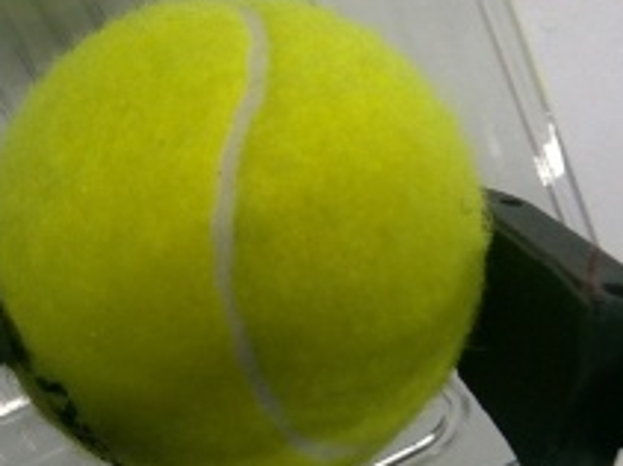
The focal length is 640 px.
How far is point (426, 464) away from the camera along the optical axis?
0.648ft

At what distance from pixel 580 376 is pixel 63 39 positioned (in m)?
0.126

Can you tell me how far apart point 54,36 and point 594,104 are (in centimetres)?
13.7

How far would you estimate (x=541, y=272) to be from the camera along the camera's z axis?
90mm

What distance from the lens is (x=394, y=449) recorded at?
0.195 metres

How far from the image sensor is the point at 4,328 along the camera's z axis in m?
0.077

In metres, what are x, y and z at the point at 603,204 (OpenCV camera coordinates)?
(0.077, -0.007, 0.190)

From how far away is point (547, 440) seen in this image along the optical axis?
0.088 metres

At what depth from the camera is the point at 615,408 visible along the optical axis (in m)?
0.086

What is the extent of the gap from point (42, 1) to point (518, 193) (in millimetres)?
130

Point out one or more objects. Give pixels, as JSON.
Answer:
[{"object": "yellow tennis ball", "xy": [231, 234]}]

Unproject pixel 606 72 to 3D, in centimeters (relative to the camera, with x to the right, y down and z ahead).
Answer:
(7.3, -4.0, 18.1)

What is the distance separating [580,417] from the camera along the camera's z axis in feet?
0.281

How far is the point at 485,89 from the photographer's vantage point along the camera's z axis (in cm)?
17.4

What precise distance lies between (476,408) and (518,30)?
0.104 m
